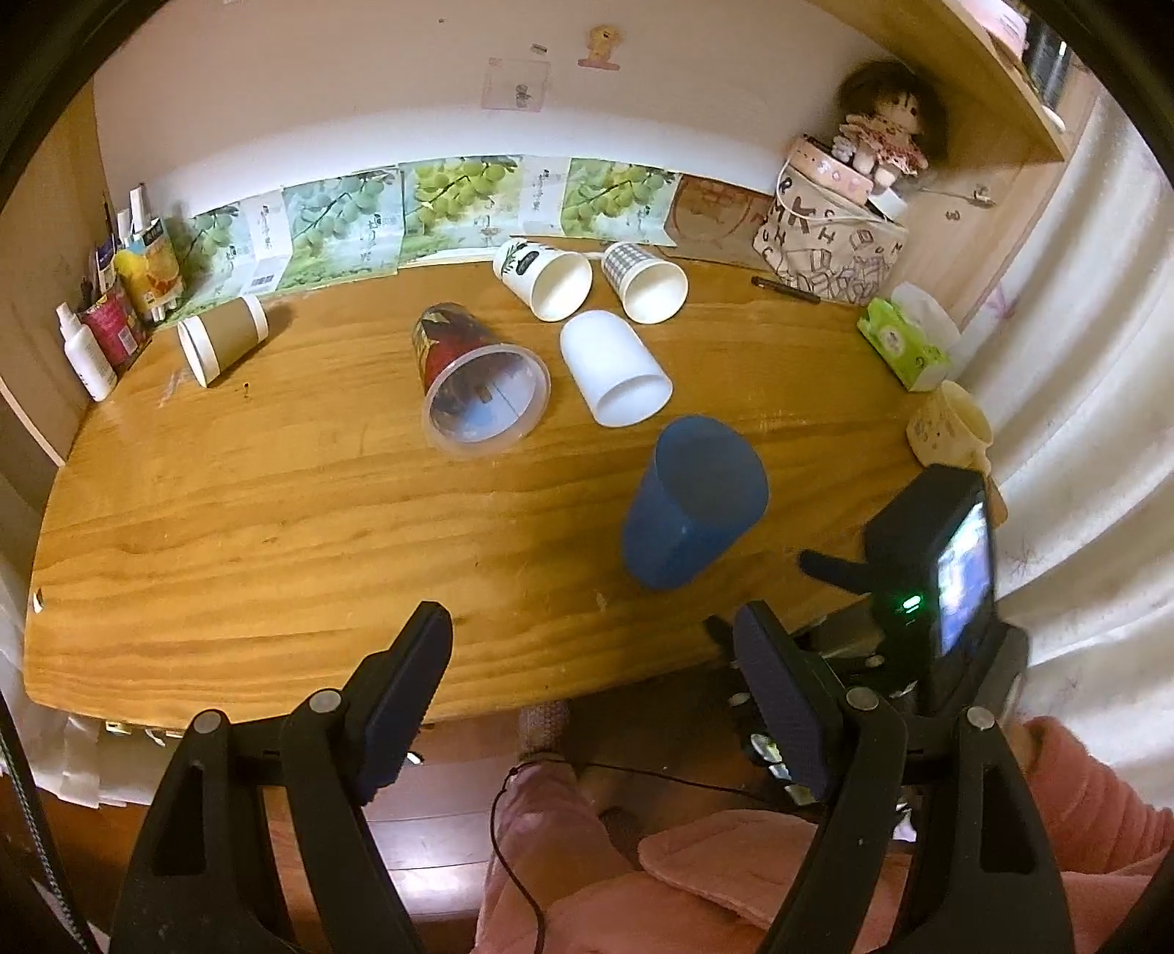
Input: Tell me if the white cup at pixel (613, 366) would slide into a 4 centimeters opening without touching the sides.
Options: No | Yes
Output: No
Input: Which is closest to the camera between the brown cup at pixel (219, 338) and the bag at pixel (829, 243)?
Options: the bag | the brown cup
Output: the brown cup
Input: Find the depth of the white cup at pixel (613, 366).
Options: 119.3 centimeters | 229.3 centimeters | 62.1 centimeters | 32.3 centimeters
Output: 32.3 centimeters
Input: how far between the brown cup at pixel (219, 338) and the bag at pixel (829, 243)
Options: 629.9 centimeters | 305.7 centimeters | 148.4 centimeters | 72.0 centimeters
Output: 72.0 centimeters
